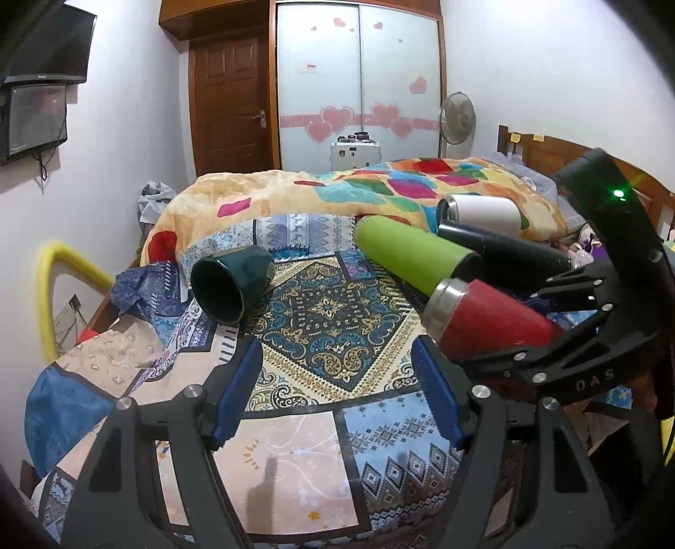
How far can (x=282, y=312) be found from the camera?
26.5 centimetres

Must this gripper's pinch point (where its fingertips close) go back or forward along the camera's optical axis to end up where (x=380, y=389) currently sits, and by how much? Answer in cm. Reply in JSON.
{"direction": "forward", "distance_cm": 4.6}

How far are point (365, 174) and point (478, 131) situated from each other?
1459mm

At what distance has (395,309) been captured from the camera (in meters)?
0.26

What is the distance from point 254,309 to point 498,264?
0.934 ft

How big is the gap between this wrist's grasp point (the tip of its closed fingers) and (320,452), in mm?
79

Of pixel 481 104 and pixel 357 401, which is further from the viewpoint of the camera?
pixel 481 104

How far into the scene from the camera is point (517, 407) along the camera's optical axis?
0.206 ft

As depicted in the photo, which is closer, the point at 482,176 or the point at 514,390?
the point at 514,390

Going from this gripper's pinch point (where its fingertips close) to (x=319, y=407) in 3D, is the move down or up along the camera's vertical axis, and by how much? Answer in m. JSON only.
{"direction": "down", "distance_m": 0.061}

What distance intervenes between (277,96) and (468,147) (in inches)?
62.57

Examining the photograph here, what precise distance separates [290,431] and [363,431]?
0.05 meters

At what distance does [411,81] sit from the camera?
1745 mm

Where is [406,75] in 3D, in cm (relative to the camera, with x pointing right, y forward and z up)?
(58.0, 171.4, 169.3)

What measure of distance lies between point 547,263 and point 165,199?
6.189 ft

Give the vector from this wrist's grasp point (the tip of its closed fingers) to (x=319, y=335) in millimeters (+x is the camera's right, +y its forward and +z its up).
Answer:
(-17, 102, -24)

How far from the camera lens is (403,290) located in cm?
28.9

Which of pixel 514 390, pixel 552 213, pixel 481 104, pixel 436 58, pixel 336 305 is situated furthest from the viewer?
pixel 436 58

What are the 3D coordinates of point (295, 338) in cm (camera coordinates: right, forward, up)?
(-4.0, 23.1, -6.0)

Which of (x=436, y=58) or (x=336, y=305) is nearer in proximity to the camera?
(x=336, y=305)

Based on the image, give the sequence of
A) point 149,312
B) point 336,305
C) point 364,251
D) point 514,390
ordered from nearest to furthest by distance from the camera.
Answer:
point 514,390
point 336,305
point 364,251
point 149,312

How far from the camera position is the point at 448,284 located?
0.17m

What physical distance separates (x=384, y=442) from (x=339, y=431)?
0.03 m

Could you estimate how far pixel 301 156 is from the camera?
1.97 m

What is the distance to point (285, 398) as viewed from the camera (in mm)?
172

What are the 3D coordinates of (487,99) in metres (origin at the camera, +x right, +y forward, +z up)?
(1.109, 1.382, 1.294)

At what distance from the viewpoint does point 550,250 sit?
0.778 feet
